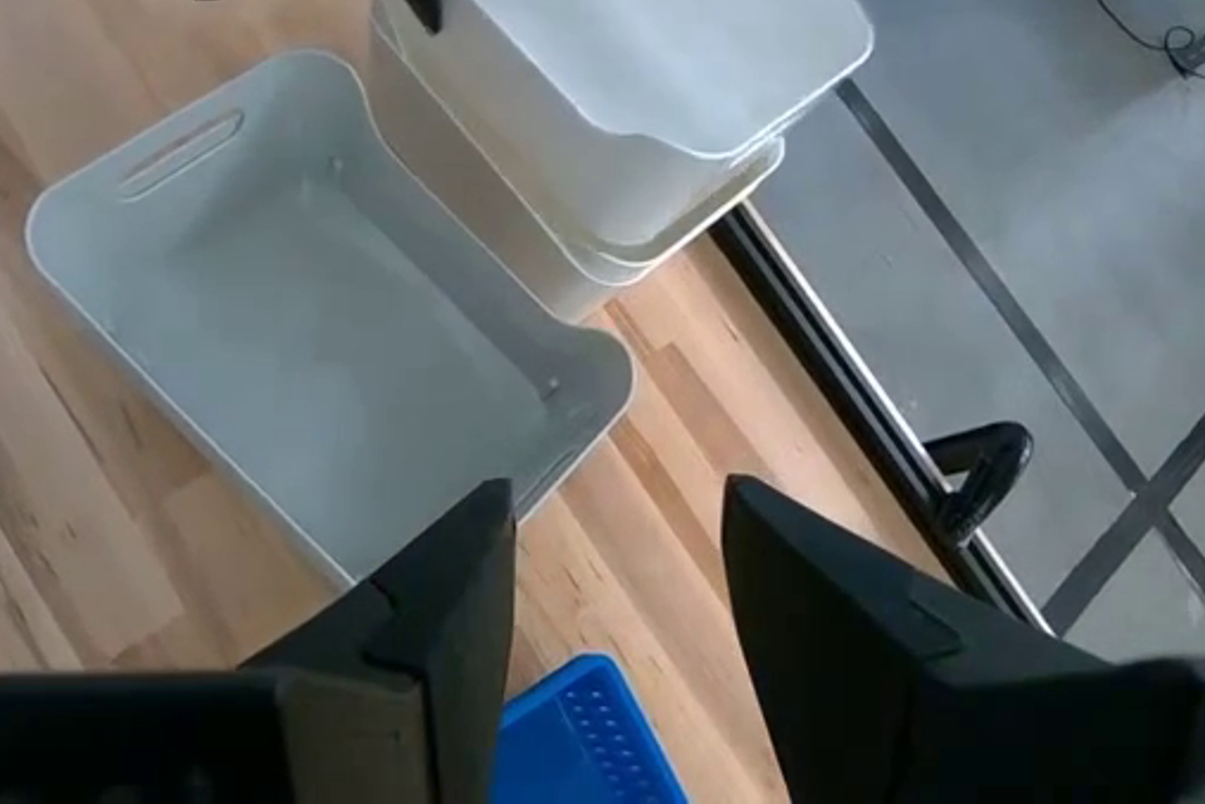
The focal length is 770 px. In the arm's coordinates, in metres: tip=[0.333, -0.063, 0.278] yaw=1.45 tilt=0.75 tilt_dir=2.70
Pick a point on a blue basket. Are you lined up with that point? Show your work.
Blue basket: at (578, 752)
Spot straight below the gripper: (401, 610)
Offset right in the picture ≈ 0.087 m
Offset up in the picture ≈ -0.065 m
Picture right, in the arm's axes = (cos(yaw), sin(yaw)) = (cos(1.45), sin(1.45)) = (0.121, 0.993)
Picture up, in the arm's axes = (-sin(yaw), cos(yaw)) = (-0.993, 0.121)
Move = offset right * picture right + offset up * picture up = 0.087 * (0.121, 0.993) + (-0.065) * (-0.993, 0.121) = (0.075, 0.079) m
Target = tip + move = (0.333, -0.063) + (0.075, 0.079) = (0.408, 0.016) m
Distance to move = sqrt(0.075^2 + 0.079^2) = 0.109 m
Lined up (within 0.02 m)? 0.109 >= 0.02, so no
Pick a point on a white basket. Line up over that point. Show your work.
White basket: at (331, 336)
Spot straight below the gripper: (401, 610)
Offset right in the picture ≈ -0.045 m
Offset up in the picture ≈ 0.136 m
Picture right, in the arm's axes = (cos(yaw), sin(yaw)) = (cos(1.45), sin(1.45)) = (0.121, 0.993)
Picture up, in the arm's axes = (-sin(yaw), cos(yaw)) = (-0.993, 0.121)
Move = offset right * picture right + offset up * picture up = -0.045 * (0.121, 0.993) + 0.136 * (-0.993, 0.121) = (-0.140, -0.028) m
Target = tip + move = (0.333, -0.063) + (-0.140, -0.028) = (0.193, -0.091) m
Distance to move = sqrt((-0.140)^2 + (-0.028)^2) = 0.143 m
Lined up before the move (within 0.02 m)? 0.143 >= 0.02, so no
